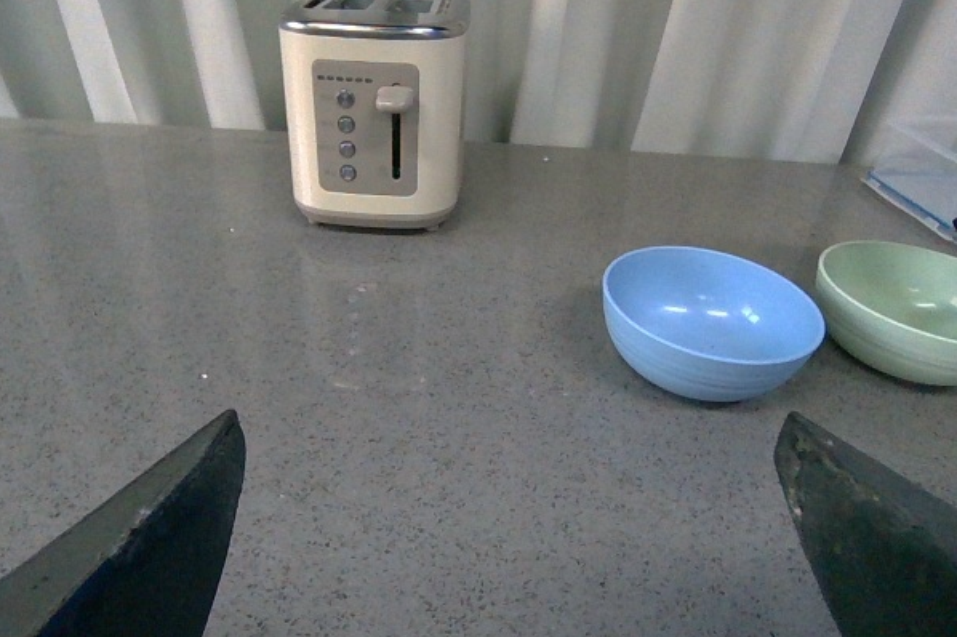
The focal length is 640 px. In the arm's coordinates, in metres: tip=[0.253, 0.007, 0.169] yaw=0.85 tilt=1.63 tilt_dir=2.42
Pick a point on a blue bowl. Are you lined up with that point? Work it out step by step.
Blue bowl: pixel (709, 324)
Spot straight below the gripper: below the image
Error right in the image ≈ 0.183 m
Error up in the image ≈ 0.311 m
Image right, in the arm's axes = (cos(yaw), sin(yaw)) = (cos(0.85), sin(0.85)) = (0.660, 0.751)
Image up, in the arm's axes = (-sin(yaw), cos(yaw)) = (-0.751, 0.660)
Move = error right · image right + error up · image up = 0.183 · (0.660, 0.751) + 0.311 · (-0.751, 0.660) = (-0.113, 0.343) m
Target = tip + move = (0.253, 0.007) + (-0.113, 0.343) = (0.140, 0.350) m
Length of the move = √((-0.113)² + 0.343²) = 0.361 m
Lined up (within 0.02 m)? 0.361 ≥ 0.02, so no
